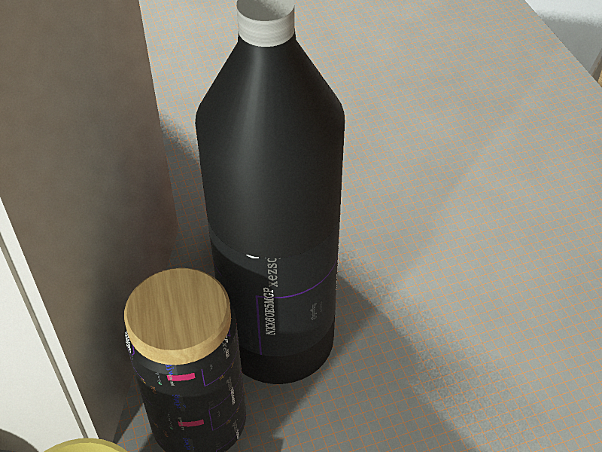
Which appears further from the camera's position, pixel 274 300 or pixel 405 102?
pixel 405 102

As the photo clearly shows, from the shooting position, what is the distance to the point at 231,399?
0.555m

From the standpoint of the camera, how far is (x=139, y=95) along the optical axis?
1.912 feet

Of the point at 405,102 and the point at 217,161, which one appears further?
the point at 405,102

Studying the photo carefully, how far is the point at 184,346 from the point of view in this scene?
0.490 m

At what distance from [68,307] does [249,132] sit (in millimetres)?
151

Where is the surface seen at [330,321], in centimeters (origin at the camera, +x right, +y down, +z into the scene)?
(2.2, 7.1, 61.7)

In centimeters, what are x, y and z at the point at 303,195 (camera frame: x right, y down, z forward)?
(0.2, -1.8, 48.2)

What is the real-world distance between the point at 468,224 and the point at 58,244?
0.398 meters

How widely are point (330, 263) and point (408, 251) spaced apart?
0.179 meters

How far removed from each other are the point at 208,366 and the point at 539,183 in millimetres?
407

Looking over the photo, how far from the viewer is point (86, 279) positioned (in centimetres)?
51.4

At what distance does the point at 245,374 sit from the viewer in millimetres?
642

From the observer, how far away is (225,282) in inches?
22.23

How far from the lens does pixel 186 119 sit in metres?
0.832

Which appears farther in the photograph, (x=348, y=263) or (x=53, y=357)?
(x=348, y=263)

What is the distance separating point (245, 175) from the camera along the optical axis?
46.6 centimetres
